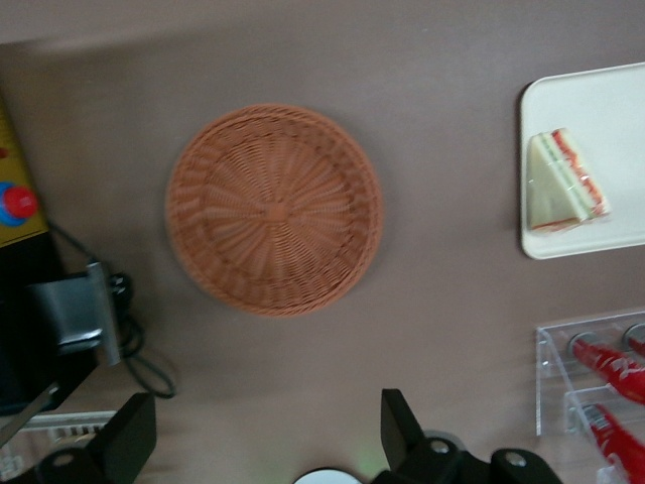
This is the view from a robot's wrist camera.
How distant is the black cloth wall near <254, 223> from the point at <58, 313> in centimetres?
The camera can't see the black cloth wall from here.
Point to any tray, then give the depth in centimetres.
<605, 112>, 55.2 centimetres
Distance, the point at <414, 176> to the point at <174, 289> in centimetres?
approximately 40.8 centimetres
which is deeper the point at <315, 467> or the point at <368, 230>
the point at <315, 467>
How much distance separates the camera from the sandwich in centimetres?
approximately 54.1 centimetres
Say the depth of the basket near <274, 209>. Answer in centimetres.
approximately 56.9 centimetres
